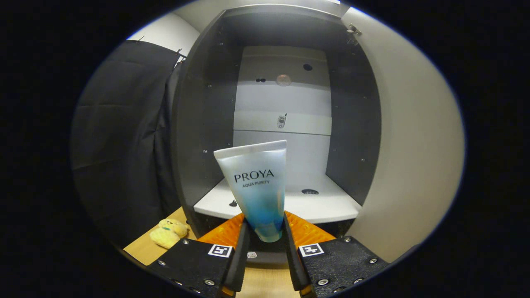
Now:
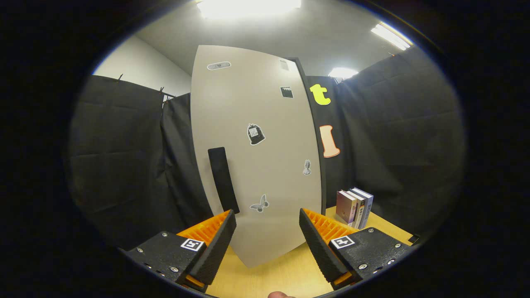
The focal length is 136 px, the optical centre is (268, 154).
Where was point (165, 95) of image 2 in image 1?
[180, 56]
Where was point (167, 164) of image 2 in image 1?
[160, 125]
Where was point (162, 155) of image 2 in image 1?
[157, 114]
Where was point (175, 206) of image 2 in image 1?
[156, 178]
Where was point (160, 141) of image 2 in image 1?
[160, 99]
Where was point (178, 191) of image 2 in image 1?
[163, 160]
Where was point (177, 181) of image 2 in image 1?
[164, 147]
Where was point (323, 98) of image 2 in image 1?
hidden
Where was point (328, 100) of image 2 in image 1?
hidden
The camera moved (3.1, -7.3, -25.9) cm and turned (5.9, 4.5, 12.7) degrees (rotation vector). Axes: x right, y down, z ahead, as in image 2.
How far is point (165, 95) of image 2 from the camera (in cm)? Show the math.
Match in image 1: (180, 56)
Lens distortion: too large to triangulate
Depth by eye ≈ 98.7 cm
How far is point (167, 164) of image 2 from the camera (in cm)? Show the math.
Match in image 1: (160, 125)
Lens distortion: too large to triangulate
Depth by eye ≈ 85.7 cm
